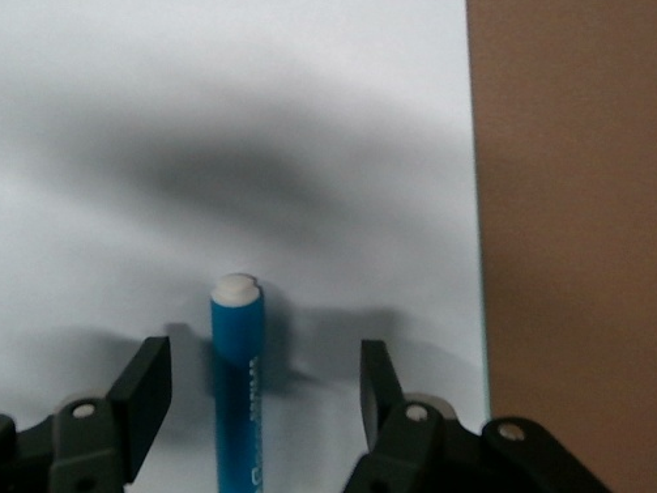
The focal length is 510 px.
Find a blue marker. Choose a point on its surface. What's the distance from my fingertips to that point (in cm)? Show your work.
Where the fingertips would meet: at (268, 365), depth: about 16.4 cm
Blue marker: at (237, 390), depth: about 15.7 cm
Ahead = object depth - fingertip depth = 15.7 - 16.4 = -0.7 cm
Right of the fingertips: about -1.0 cm
Down from the fingertips: about 0.5 cm
Distance = sqrt(ahead^2 + right^2 + down^2) = sqrt((-0.7)^2 + (-1.0)^2 + 0.5^2) = 1.3 cm
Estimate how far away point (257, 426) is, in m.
0.16
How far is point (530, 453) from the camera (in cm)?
9.9
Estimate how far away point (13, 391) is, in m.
0.17
